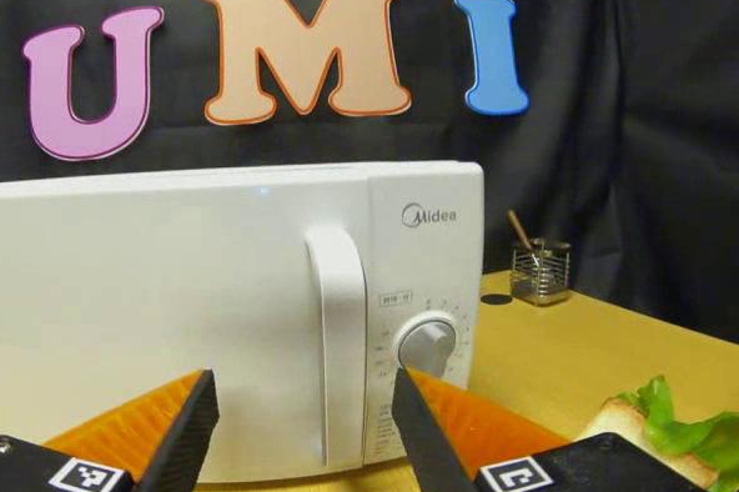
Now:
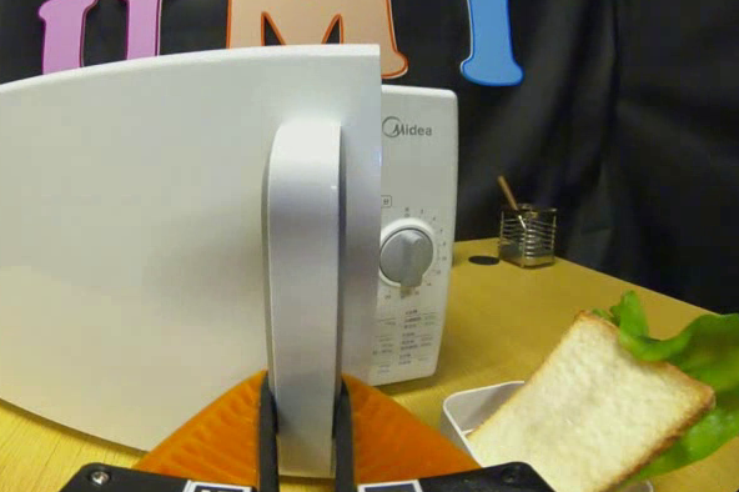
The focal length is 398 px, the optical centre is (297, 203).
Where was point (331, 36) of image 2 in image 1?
[330, 74]
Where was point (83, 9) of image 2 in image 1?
[68, 47]
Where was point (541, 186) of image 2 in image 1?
[551, 214]
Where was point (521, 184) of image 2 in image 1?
[531, 214]
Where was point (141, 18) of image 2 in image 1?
[129, 56]
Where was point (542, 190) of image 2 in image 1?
[552, 218]
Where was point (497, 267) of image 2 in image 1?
[511, 306]
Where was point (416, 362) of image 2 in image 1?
hidden
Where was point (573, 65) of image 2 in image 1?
[579, 87]
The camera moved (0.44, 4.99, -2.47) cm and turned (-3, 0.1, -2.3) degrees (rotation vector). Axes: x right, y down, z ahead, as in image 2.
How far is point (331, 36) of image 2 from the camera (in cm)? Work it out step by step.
In image 1: (330, 74)
Lens distortion: too large to triangulate
Depth by eye ≈ 63.4 cm
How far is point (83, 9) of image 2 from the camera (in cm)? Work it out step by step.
In image 1: (68, 47)
Lens distortion: too large to triangulate
Depth by eye ≈ 61.4 cm
